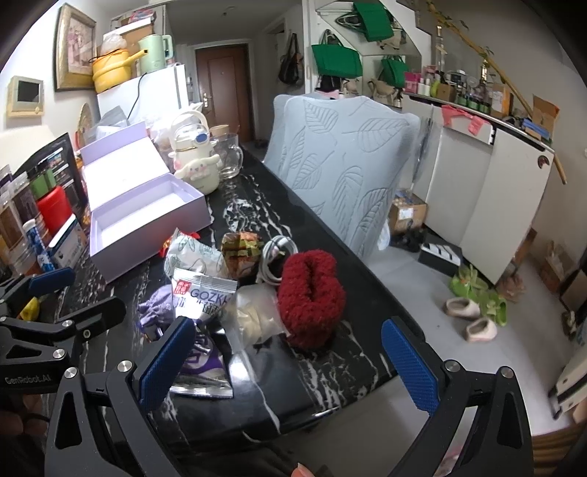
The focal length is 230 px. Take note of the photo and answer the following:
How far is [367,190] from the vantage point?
0.429m

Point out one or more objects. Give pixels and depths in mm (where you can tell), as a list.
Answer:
- glass mug [227, 157]
- clear bag [253, 315]
- red sock [311, 297]: 210 mm

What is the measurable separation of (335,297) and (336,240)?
0.528 ft

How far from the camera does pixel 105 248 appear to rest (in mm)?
261

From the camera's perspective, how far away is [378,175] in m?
0.403

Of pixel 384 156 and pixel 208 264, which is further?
pixel 384 156

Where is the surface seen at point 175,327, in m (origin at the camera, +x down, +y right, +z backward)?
(0.035, -0.052, -0.090)

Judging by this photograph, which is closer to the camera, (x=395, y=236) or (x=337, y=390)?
(x=337, y=390)

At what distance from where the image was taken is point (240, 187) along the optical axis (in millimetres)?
507

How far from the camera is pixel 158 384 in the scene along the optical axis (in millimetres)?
64

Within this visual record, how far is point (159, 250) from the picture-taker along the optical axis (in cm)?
33.6

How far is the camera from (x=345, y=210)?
19.06 inches

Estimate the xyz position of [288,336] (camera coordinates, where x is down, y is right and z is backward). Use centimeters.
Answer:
(7.2, 0.0, -18.1)

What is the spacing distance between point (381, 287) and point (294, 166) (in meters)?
0.472

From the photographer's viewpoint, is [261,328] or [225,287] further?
[225,287]

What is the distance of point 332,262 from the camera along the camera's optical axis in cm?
23.5

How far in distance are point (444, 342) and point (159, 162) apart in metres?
1.372

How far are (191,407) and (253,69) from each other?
13.978 ft
